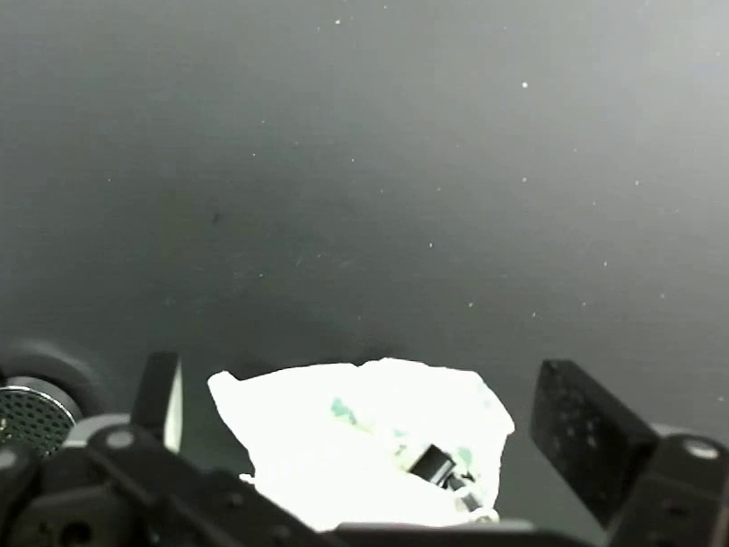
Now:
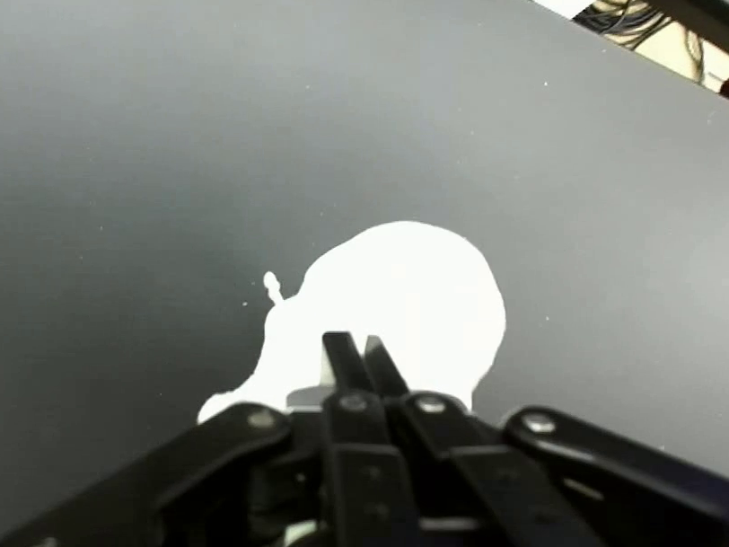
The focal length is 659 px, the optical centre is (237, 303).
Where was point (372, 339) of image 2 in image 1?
moved
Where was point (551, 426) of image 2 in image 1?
on the gripper
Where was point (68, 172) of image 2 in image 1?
out of view
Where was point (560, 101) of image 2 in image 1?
out of view
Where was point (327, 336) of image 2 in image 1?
moved
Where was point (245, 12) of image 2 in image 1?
out of view
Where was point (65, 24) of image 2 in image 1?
out of view
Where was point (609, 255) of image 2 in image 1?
out of view
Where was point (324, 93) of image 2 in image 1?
out of view
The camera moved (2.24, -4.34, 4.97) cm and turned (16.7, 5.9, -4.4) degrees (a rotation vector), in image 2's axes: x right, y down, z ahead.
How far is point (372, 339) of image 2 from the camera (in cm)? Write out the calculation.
In image 1: it moved, so can't triangulate
Depth ≈ 16.3 cm
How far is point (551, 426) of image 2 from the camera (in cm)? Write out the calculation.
In image 1: it moves with the camera, so can't triangulate
Depth ≈ 11.9 cm
